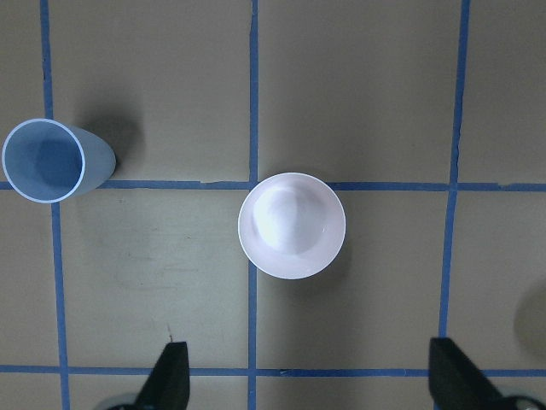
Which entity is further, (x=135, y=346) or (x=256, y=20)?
(x=135, y=346)

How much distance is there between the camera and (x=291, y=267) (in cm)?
45.4

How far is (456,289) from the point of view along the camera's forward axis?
19.16 inches

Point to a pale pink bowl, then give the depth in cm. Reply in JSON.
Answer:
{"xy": [293, 225], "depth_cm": 47.3}

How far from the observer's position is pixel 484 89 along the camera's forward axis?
0.46 m

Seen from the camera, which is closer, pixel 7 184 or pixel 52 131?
pixel 52 131

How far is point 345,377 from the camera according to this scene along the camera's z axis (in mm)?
502

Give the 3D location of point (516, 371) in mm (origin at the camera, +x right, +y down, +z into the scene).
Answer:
(307, 210, 501)

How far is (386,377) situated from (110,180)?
1.373 ft

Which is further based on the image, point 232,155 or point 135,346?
point 135,346

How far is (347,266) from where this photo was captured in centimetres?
48.3

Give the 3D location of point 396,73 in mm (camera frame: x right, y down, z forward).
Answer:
(139, -152, 455)

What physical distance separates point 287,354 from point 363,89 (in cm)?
33.5

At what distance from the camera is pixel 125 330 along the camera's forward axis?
19.45 inches

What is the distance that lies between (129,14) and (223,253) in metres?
0.29

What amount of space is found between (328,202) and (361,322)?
164 mm

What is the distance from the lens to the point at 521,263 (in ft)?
1.58

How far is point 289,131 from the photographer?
463 mm
